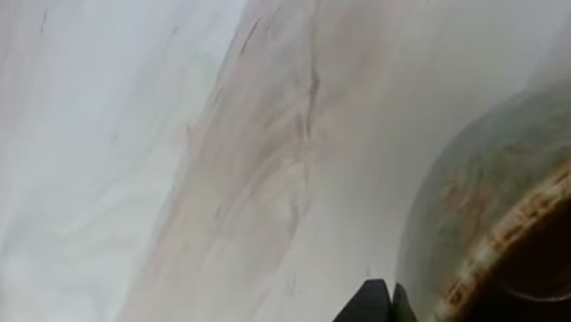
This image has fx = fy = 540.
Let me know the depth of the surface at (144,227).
19.5 centimetres
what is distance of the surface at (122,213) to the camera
19.3 centimetres
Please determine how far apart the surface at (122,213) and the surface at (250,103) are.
5.9 centimetres
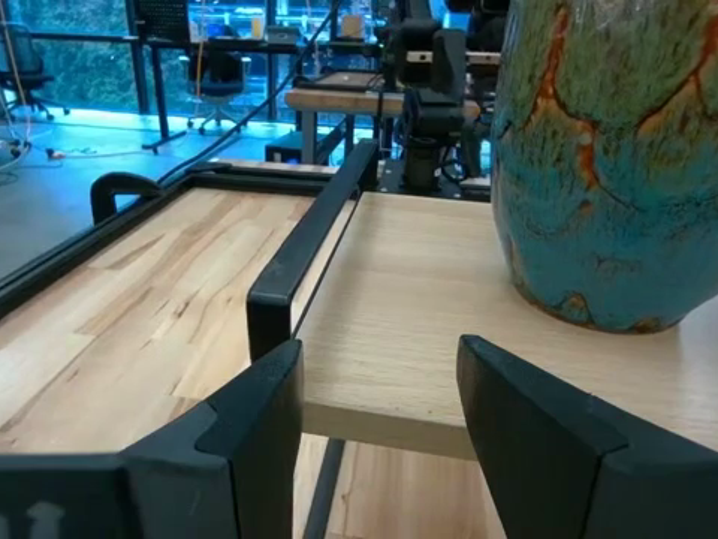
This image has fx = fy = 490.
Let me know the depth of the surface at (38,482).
3.4 centimetres
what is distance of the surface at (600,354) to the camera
16.0 centimetres
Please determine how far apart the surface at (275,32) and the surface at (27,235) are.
232.8 centimetres
